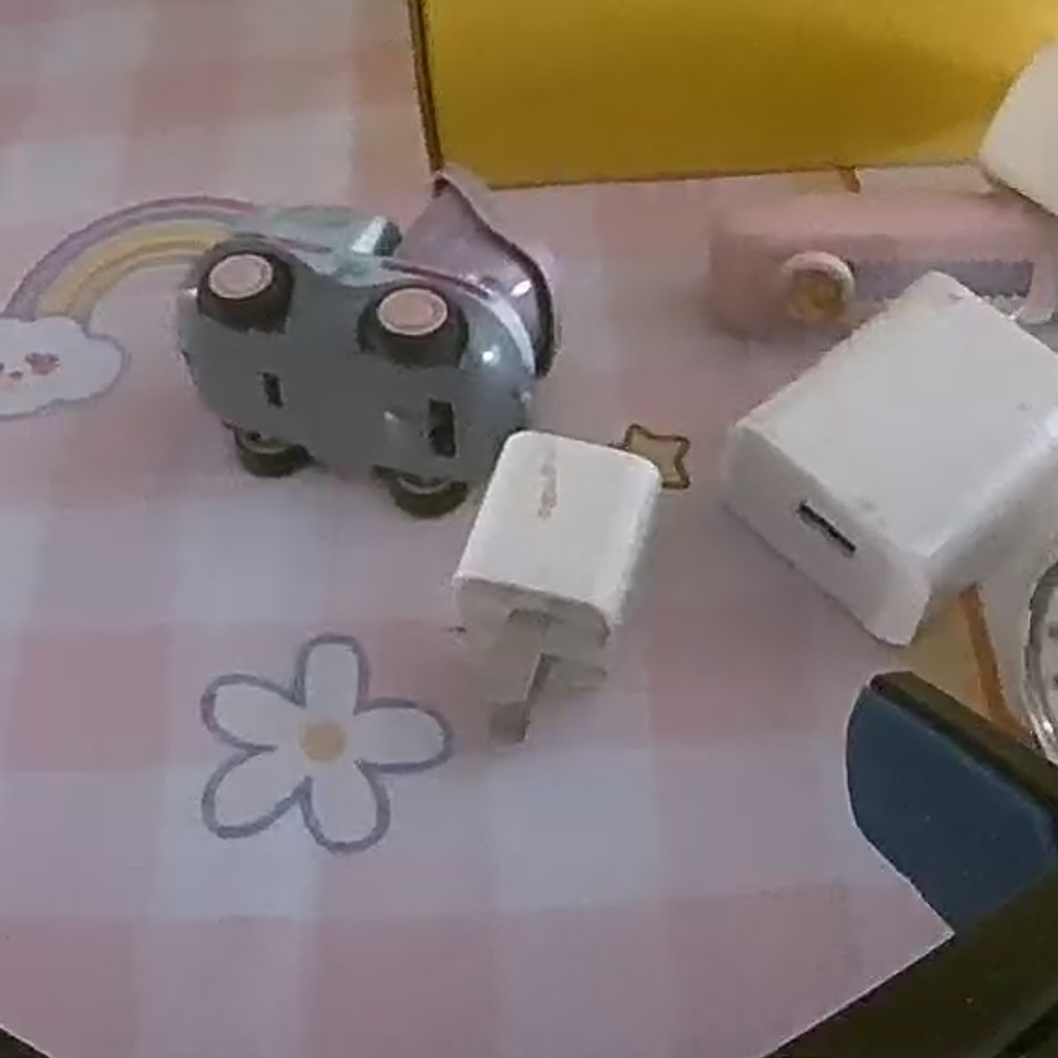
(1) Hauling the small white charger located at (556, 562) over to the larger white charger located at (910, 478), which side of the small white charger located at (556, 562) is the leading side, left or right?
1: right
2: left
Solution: 1
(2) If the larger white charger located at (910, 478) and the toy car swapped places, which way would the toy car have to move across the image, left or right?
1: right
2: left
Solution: 1
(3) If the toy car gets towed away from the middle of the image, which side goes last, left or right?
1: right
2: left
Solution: 1
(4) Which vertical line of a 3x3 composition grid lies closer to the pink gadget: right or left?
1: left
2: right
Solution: 2
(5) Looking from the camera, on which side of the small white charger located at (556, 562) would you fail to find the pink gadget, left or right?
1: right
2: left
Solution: 2
